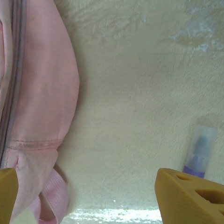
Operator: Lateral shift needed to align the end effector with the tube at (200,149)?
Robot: right by 9.5 centimeters
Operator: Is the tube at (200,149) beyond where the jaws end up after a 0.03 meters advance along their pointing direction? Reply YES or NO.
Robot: YES
